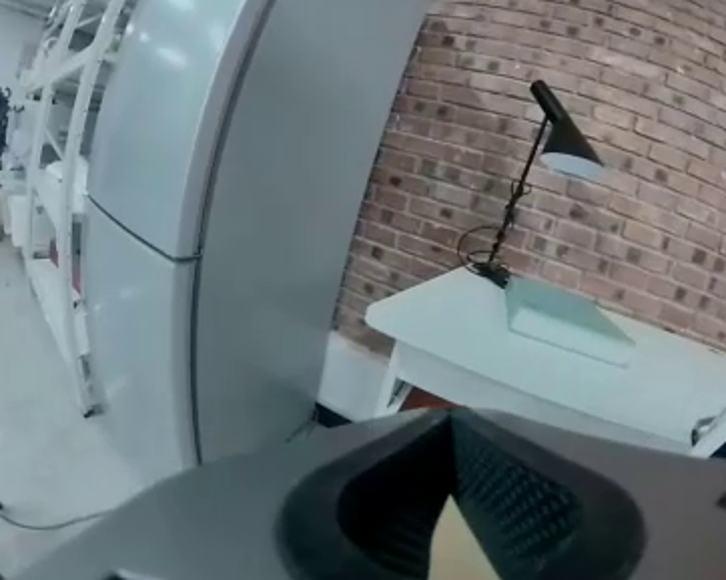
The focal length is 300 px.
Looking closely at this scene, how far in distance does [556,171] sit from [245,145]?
0.730 metres

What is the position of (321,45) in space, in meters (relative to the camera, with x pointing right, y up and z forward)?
(-0.104, 0.458, 0.487)

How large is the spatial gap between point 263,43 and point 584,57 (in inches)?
32.03

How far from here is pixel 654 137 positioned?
19.50 inches

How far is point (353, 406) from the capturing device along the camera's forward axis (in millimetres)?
1083

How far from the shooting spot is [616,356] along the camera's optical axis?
0.933 feet

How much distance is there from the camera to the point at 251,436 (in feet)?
2.683

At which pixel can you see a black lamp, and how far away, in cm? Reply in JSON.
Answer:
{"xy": [556, 141], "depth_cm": 48.2}

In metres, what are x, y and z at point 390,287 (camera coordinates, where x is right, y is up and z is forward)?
(0.083, 0.006, 0.946)

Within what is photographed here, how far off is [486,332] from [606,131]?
2.346 feet

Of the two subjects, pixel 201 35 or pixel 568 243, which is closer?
pixel 201 35

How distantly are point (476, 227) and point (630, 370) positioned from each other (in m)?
0.578

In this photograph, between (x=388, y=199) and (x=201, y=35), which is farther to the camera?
(x=388, y=199)

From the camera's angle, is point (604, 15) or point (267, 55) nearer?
point (267, 55)

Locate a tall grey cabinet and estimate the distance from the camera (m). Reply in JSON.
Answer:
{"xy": [265, 91], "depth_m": 0.455}

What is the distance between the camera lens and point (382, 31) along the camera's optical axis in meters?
0.585

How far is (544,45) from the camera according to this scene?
1.935 feet

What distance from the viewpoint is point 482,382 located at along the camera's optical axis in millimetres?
310

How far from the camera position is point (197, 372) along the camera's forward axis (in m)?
0.583

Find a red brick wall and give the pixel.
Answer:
[704,35]
